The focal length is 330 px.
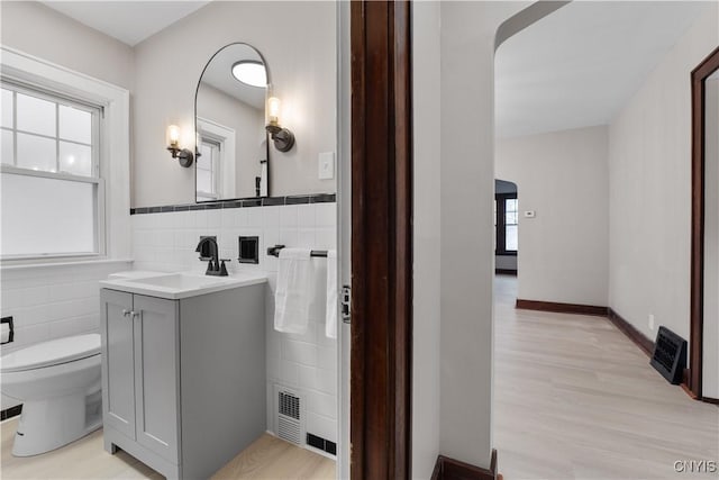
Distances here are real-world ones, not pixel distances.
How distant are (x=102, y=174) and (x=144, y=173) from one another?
278 millimetres

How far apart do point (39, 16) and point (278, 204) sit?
1.93 metres

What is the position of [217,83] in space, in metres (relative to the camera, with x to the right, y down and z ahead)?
(-0.87, -0.96, 2.03)

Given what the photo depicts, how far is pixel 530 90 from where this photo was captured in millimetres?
3283

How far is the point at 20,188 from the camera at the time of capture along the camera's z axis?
6.68 feet

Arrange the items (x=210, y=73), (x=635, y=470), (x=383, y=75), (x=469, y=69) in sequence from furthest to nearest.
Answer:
1. (x=210, y=73)
2. (x=635, y=470)
3. (x=469, y=69)
4. (x=383, y=75)

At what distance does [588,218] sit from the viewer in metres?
4.31

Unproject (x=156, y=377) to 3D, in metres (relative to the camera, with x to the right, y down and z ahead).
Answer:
(-0.86, 0.58, 1.41)

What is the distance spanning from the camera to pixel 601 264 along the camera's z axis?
427cm

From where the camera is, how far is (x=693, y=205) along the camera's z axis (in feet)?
7.05

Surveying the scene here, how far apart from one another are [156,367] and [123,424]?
43 cm

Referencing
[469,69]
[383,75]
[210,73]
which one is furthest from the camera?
[210,73]

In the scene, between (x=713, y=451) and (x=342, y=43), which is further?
(x=713, y=451)

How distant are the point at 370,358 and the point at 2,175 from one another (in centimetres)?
252

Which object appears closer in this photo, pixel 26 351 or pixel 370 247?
pixel 370 247

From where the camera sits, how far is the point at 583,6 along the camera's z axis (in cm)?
202

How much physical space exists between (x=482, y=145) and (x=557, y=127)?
3.99 metres

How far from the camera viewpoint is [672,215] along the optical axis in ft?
8.26

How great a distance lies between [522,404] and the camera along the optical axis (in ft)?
6.79

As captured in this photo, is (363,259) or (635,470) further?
(635,470)

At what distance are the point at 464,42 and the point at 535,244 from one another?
414 cm

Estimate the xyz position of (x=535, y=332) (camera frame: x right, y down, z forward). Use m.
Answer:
(1.93, 1.01, 3.63)

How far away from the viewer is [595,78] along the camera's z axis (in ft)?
9.90
